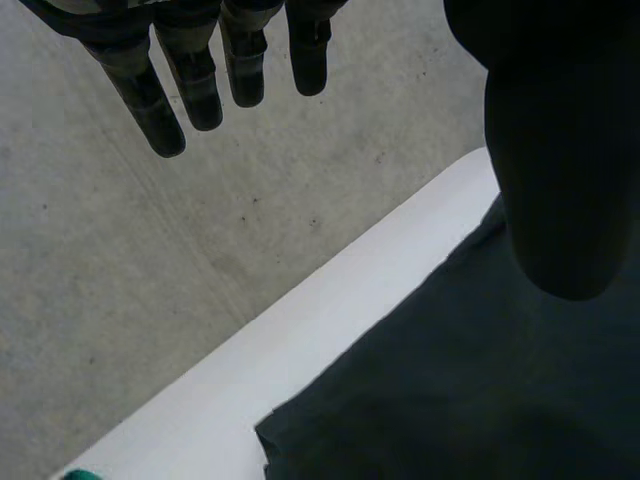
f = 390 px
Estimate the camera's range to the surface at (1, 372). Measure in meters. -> 0.519 m.
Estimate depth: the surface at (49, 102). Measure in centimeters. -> 56.1 cm.
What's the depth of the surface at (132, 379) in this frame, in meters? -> 0.589 m.
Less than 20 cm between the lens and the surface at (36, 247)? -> No.
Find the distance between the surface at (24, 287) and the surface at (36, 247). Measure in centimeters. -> 5.7 cm.
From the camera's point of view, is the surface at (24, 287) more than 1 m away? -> No.
